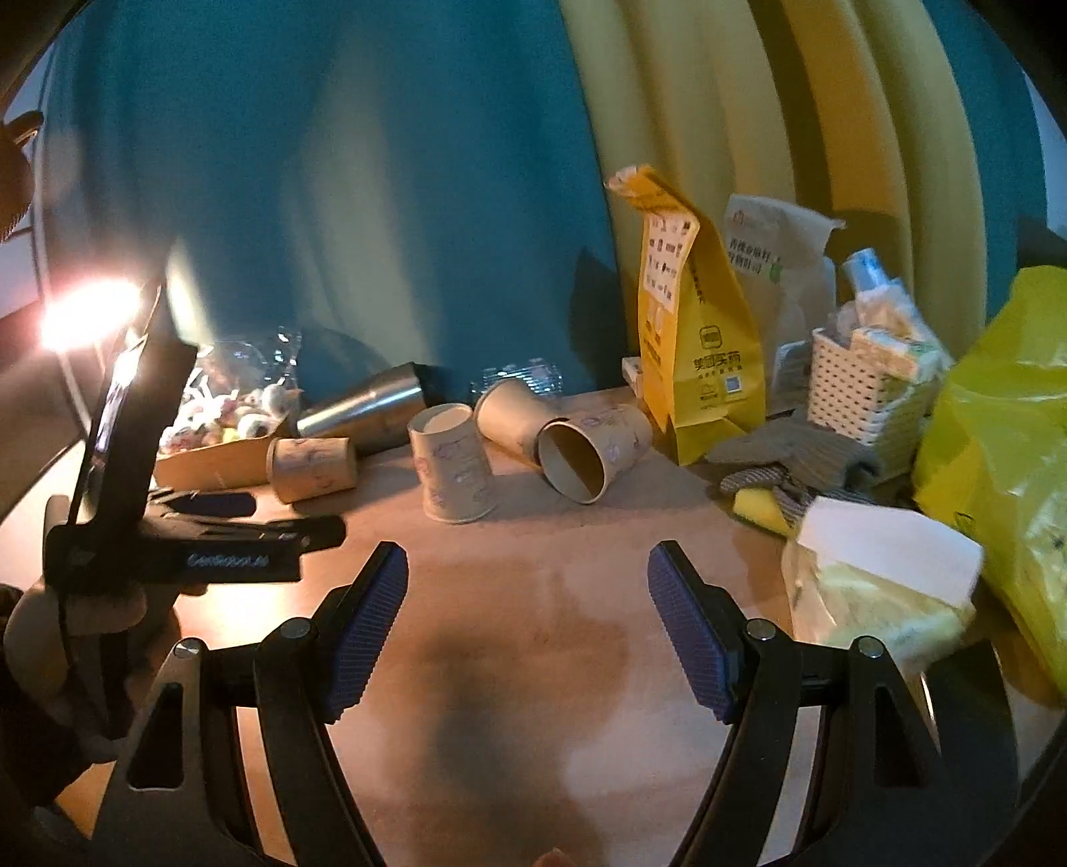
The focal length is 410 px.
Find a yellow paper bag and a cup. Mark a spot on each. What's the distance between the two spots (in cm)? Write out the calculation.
Yellow paper bag: pixel (701, 359), depth ≈ 32.2 cm
Cup: pixel (453, 471), depth ≈ 32.9 cm
Difference in the image plane ≈ 22.7 cm
Depth difference = 32.9 − 32.2 = 0.7 cm
Total distance = √(difference in the image plane² + depth difference²) = √(22.7² + 0.7²) = 22.7 cm
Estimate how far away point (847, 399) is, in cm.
26.3
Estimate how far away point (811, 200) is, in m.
0.393
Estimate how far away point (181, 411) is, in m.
0.401
